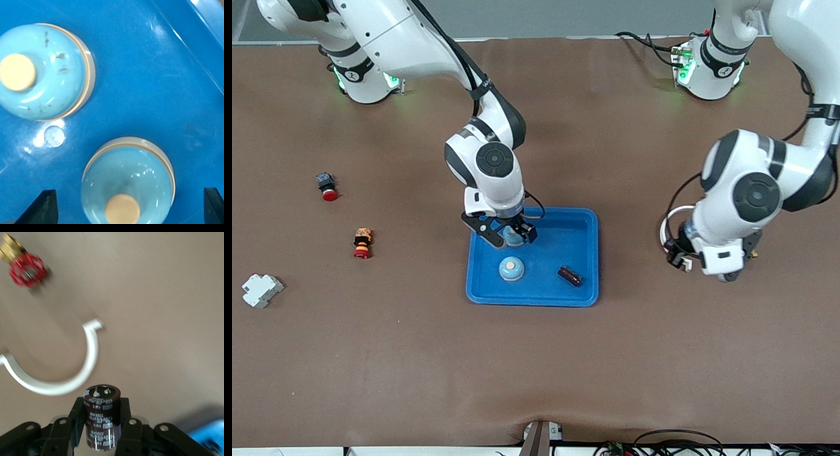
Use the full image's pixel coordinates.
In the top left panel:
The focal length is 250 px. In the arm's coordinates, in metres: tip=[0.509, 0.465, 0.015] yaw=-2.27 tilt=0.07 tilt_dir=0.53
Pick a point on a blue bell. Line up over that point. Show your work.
Blue bell: at (126, 189)
Spot straight below the gripper: (130, 193)
Error right in the picture ≈ 0.001 m
Error up in the picture ≈ 0.011 m
Picture right, in the arm's axes = (cos(yaw), sin(yaw)) = (cos(-2.27), sin(-2.27)) = (-0.644, -0.765)
Picture up, in the arm's axes = (-sin(yaw), cos(yaw)) = (0.765, -0.644)
Move = error right × picture right + error up × picture up = 0.001 × (-0.644, -0.765) + 0.011 × (0.765, -0.644) = (0.008, -0.008) m
Goal = tip + move = (0.509, 0.465) + (0.008, -0.008) = (0.517, 0.457) m
Length of the move = √(0.008² + (-0.008)²) = 0.011 m
Lined up to begin with (within 0.02 m)? 0.011 < 0.02, so yes
